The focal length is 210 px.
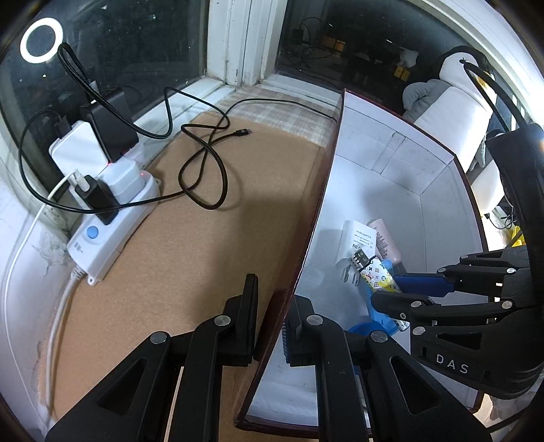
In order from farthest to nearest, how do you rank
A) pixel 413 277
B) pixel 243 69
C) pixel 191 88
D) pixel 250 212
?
pixel 243 69 → pixel 191 88 → pixel 250 212 → pixel 413 277

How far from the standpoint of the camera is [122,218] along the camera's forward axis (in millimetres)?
162

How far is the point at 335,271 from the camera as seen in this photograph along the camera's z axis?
7.54 inches

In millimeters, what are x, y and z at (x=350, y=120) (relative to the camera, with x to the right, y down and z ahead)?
(107, -137, 230)

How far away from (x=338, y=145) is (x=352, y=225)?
0.137 meters

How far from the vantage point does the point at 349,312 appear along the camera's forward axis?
0.567 ft

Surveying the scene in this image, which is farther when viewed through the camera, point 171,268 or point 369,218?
point 369,218

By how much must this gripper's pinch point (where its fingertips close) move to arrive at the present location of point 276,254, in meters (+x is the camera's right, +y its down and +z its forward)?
(0.008, -0.009, 0.065)

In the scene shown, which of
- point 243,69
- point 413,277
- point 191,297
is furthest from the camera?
point 243,69

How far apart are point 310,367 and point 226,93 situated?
0.440 meters

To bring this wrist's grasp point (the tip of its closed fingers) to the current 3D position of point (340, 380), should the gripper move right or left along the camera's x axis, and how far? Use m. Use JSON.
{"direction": "right", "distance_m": 0.022}

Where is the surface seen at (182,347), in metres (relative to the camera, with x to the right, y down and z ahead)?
(-0.034, 0.048, 0.067)

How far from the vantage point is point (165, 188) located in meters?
0.215

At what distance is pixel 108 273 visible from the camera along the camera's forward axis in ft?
0.519

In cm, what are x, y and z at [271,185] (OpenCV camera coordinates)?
(0.5, -4.7, 23.7)

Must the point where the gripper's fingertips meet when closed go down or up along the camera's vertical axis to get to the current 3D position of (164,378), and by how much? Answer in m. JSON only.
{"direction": "down", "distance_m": 0.018}

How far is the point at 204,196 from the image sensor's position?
217mm

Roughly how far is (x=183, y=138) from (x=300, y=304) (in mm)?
269

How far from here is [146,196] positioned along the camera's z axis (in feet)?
0.591

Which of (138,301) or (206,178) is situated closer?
(138,301)

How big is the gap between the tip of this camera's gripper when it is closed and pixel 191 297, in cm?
7.7

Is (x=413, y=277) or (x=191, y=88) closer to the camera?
(x=413, y=277)

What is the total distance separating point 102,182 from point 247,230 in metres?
0.148

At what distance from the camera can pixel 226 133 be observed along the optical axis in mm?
276

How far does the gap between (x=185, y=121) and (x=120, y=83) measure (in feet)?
0.409

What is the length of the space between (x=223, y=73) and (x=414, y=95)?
1.180 feet

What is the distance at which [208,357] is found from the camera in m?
0.058
